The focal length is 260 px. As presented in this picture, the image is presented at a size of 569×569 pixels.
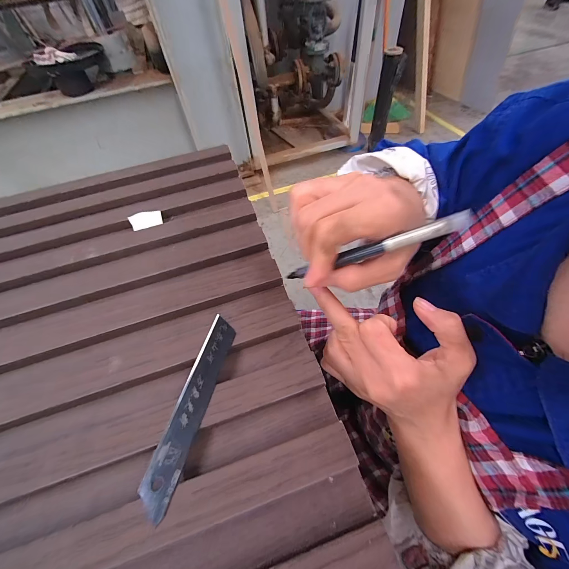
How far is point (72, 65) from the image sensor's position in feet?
3.770

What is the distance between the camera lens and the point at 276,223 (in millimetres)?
1451

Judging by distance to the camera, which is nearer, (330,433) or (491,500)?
(330,433)

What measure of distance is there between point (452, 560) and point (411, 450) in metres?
0.080

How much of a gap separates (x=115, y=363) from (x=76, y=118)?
1798 mm

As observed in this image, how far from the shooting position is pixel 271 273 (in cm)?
19.6

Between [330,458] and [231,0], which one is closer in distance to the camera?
[330,458]

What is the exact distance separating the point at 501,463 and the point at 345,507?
141 millimetres

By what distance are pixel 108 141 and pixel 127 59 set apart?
44.7 centimetres

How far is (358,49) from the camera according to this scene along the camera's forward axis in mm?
1436

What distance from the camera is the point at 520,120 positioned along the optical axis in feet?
0.696

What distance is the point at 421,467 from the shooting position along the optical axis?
0.210m

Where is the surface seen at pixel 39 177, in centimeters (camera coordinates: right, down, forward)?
(-141.5, -61.9, 152.2)

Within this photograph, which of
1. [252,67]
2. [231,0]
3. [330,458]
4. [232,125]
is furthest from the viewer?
[232,125]

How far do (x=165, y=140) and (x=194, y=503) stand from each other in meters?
1.947

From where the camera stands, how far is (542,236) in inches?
7.62

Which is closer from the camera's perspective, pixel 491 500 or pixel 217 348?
pixel 217 348

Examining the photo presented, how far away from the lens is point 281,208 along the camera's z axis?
1.554 metres

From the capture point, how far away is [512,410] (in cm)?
18.5

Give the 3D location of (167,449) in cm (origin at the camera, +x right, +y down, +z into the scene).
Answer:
(-5.9, 8.3, 13.3)

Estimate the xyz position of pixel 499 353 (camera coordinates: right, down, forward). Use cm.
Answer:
(16.2, 5.2, 19.9)

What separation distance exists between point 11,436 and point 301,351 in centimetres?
17.5

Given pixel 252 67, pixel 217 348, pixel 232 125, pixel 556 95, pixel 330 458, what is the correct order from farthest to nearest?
pixel 232 125
pixel 252 67
pixel 556 95
pixel 217 348
pixel 330 458
